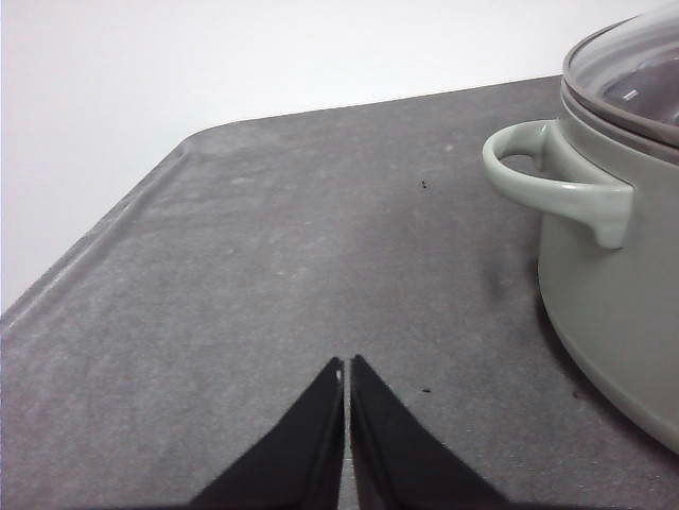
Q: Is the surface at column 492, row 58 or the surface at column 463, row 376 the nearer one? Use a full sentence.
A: Of the surface at column 492, row 58 and the surface at column 463, row 376, the camera is closer to the surface at column 463, row 376.
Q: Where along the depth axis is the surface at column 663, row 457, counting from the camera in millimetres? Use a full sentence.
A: Measured from the camera, the surface at column 663, row 457 is 211 mm away.
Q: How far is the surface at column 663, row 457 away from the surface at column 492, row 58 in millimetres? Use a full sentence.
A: Measured point to point, the surface at column 663, row 457 and the surface at column 492, row 58 are 599 mm apart.
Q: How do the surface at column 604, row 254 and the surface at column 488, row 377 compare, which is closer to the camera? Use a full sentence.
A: Between the surface at column 604, row 254 and the surface at column 488, row 377, the lens is nearest to the surface at column 604, row 254.
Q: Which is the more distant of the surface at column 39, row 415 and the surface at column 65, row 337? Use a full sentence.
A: Comparing the surface at column 65, row 337 and the surface at column 39, row 415, the more distant object is the surface at column 65, row 337.
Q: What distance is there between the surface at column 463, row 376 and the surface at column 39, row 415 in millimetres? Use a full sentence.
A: The distance of the surface at column 463, row 376 from the surface at column 39, row 415 is about 259 mm.
